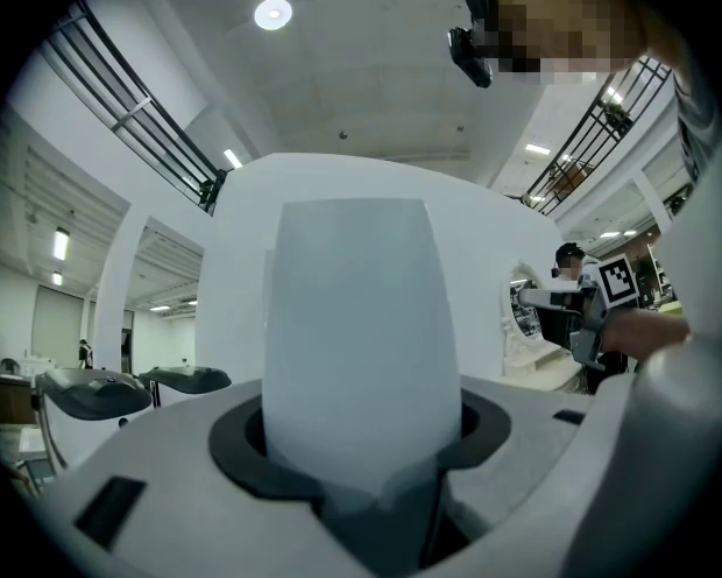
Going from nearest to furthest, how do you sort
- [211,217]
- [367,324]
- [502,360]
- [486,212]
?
[367,324]
[502,360]
[486,212]
[211,217]

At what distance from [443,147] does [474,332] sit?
15.336 ft

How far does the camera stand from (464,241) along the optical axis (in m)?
1.343

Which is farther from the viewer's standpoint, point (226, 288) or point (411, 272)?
point (226, 288)

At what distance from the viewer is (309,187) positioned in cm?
161.2

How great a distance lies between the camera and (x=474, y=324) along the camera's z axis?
1.174 metres

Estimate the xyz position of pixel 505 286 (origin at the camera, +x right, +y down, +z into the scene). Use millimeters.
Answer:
(1188, -22, 1197)

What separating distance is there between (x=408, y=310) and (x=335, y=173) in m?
2.017

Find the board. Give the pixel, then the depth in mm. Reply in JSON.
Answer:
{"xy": [354, 342], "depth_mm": 71}

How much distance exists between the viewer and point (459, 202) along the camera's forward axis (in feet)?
4.775

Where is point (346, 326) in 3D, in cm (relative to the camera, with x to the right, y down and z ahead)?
(-0.6, 1.6, 7.3)

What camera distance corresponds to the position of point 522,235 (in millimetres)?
1327

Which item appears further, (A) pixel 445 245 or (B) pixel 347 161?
(B) pixel 347 161

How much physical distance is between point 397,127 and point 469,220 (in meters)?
3.303

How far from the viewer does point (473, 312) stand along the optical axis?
119.6 cm

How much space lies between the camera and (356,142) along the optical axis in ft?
11.096

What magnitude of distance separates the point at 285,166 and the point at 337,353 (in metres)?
2.437

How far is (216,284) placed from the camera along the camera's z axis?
56.69 inches
